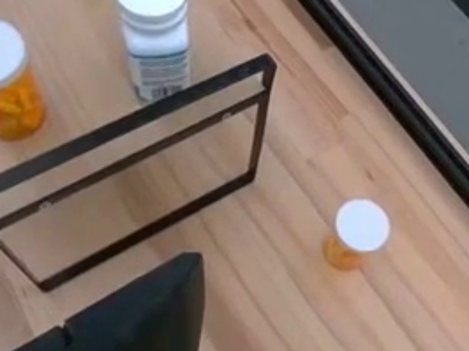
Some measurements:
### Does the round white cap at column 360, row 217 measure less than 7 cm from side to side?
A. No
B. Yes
B

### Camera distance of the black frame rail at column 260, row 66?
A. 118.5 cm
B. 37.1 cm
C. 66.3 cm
B

